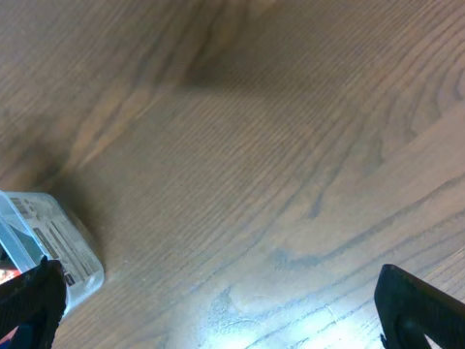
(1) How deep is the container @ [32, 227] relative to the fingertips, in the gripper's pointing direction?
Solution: It's 131 mm.
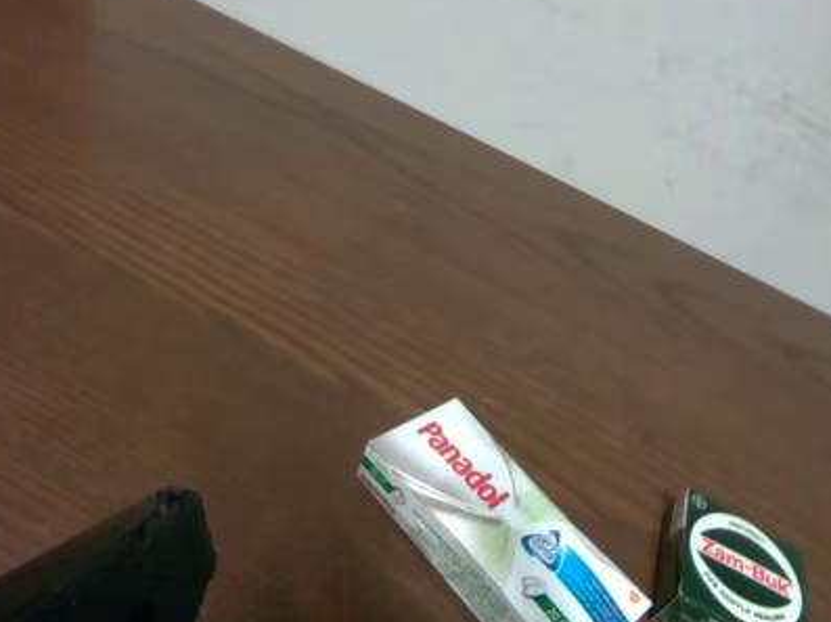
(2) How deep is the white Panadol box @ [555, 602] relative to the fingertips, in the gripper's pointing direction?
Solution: It's 98 mm.
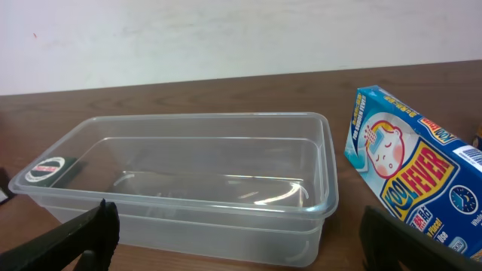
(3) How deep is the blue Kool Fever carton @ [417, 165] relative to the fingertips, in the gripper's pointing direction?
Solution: It's 115 mm.
